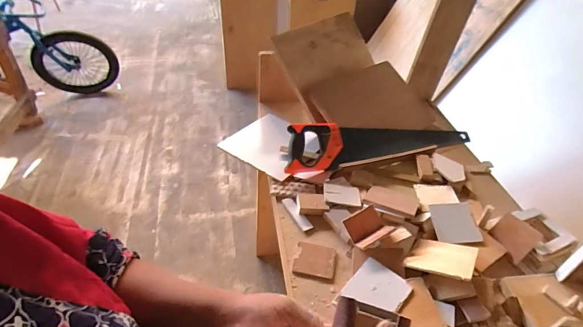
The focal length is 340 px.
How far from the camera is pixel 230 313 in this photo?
1.181 ft

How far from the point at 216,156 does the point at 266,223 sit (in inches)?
39.70

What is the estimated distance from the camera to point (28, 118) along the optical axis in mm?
2290

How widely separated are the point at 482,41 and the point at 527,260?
1031 mm

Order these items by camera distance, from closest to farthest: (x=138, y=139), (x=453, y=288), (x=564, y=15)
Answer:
(x=453, y=288)
(x=564, y=15)
(x=138, y=139)

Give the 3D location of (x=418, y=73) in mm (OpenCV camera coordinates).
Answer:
(378, -267, 1012)

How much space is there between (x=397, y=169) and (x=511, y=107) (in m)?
0.74

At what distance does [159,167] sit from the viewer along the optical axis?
6.661ft

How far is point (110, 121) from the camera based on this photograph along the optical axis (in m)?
2.42

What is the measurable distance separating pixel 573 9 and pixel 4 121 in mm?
3012

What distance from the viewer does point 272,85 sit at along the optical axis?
37.93 inches

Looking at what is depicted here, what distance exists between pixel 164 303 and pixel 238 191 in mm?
1610

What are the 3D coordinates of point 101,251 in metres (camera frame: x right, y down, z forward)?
(-0.215, 0.100, 0.384)

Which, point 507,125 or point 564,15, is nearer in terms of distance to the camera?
point 564,15

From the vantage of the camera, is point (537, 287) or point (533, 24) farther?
point (533, 24)

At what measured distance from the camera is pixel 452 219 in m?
0.67

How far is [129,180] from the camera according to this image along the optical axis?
1883 millimetres

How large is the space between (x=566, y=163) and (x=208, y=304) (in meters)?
1.17

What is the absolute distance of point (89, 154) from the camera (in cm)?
229.6

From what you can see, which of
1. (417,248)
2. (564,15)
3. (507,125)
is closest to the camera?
(417,248)

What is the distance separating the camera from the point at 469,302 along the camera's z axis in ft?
1.80

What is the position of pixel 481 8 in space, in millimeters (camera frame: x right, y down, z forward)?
(759, -622, 1361)

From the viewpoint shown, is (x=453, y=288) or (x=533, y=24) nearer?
(x=453, y=288)
